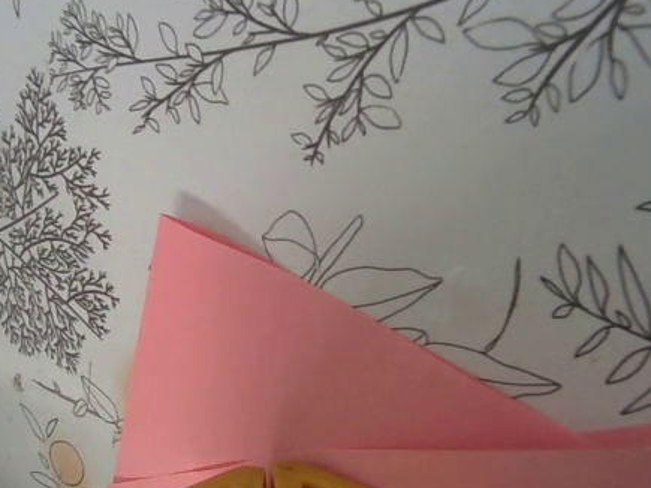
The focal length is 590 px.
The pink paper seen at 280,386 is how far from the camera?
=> 8.6 cm
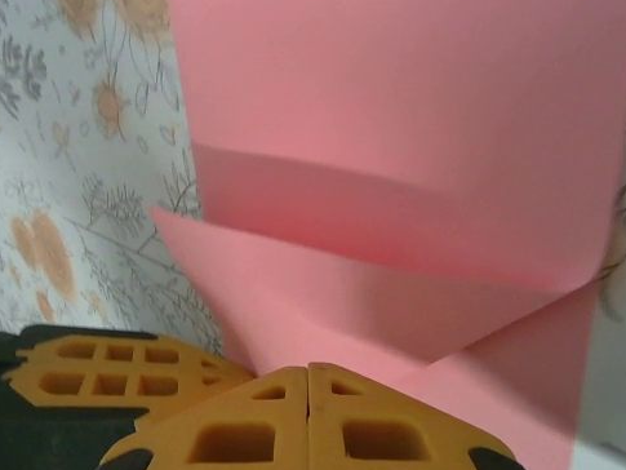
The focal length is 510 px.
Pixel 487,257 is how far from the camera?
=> 8.5 cm
